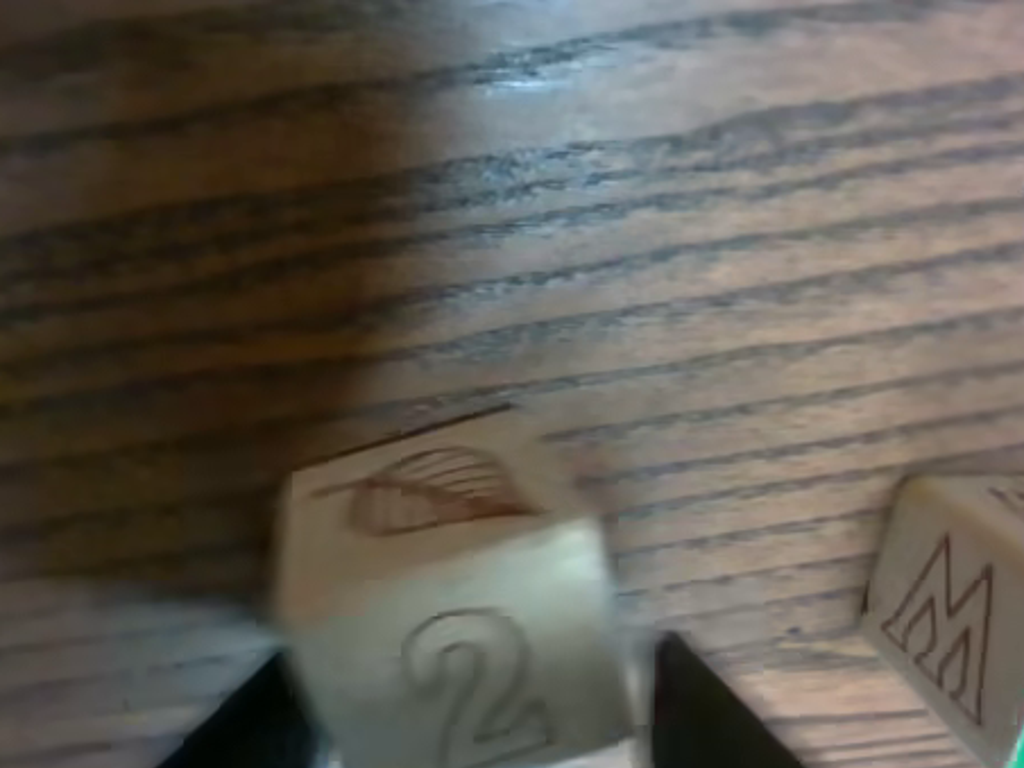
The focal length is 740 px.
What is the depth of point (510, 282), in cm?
8.8
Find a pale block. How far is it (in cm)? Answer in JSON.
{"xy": [445, 592], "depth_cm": 7.2}
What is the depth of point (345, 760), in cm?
7.7
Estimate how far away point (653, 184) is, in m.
0.086
